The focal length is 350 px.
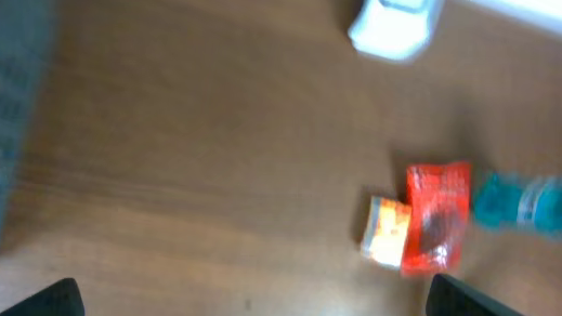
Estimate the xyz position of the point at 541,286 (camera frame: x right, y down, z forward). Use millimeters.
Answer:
(420, 208, 581)

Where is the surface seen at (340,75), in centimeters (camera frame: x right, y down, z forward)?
(8.5, -11.9, 51.8)

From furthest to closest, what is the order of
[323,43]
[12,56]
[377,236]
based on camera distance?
1. [323,43]
2. [377,236]
3. [12,56]

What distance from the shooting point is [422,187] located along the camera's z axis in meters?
0.50

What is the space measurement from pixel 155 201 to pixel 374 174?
0.31 metres

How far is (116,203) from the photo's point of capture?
1.377ft

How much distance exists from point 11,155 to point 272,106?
319mm

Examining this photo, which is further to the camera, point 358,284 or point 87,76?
point 358,284

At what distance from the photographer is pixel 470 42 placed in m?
0.58

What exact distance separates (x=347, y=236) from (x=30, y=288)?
40.5 centimetres

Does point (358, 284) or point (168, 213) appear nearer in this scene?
point (168, 213)

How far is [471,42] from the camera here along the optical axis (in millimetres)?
585

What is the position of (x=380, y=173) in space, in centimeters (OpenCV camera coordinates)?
(14.4, 2.3, 52.1)

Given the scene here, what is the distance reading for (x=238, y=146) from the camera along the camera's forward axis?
46.8 centimetres

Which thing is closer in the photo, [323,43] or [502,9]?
[323,43]

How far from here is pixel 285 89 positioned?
0.49 meters

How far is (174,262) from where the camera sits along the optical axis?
1.418 feet

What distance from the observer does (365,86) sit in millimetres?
527

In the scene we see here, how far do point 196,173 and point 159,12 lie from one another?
217mm

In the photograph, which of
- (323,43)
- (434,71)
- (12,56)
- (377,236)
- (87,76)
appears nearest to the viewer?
(12,56)

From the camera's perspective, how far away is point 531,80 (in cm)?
61.2

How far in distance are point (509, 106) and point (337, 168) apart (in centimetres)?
32.1

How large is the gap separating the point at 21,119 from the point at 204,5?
0.27 m
